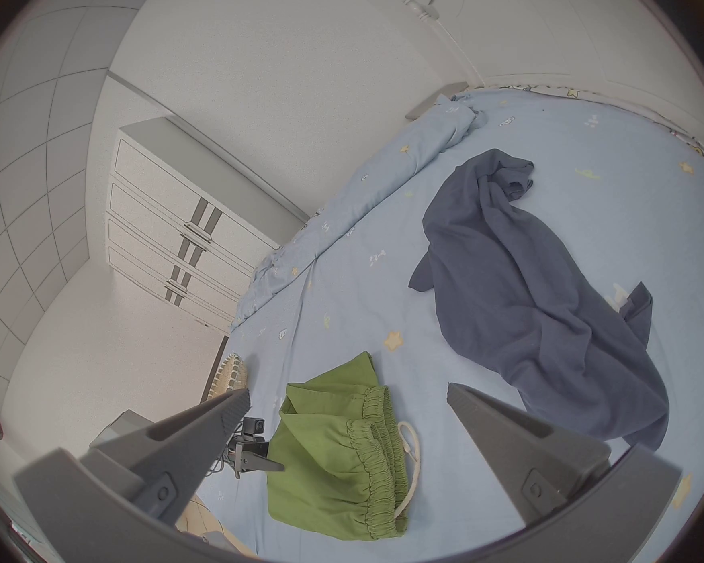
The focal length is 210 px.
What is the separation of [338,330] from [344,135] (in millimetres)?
1498

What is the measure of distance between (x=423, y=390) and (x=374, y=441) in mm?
92

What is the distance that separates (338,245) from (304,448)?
612 millimetres

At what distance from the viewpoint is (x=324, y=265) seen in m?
0.723

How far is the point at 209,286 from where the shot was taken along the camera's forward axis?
1.691 meters

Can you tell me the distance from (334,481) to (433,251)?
1.217 ft

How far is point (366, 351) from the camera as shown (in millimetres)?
339

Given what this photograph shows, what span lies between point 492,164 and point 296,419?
530mm

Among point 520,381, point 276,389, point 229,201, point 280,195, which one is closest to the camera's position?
point 520,381

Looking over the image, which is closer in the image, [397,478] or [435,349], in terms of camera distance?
[397,478]

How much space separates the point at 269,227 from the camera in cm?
143.4

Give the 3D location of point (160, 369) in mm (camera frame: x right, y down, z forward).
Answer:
(-2786, 1264, 2174)

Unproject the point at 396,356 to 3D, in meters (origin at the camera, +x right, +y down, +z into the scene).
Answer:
(0.070, 0.118, 0.313)

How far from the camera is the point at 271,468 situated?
223mm

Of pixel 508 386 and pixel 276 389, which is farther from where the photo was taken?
pixel 276 389

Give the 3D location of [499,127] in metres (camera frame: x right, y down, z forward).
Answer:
(0.414, -0.430, 0.430)

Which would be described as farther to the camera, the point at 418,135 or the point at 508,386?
the point at 418,135

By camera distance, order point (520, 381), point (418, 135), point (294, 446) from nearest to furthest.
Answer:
point (520, 381), point (294, 446), point (418, 135)

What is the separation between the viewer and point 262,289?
3.378 feet

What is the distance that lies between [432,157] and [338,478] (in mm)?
793

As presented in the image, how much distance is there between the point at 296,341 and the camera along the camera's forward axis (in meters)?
0.564

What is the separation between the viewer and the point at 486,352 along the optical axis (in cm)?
20.4

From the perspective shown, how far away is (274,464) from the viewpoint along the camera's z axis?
0.225 m
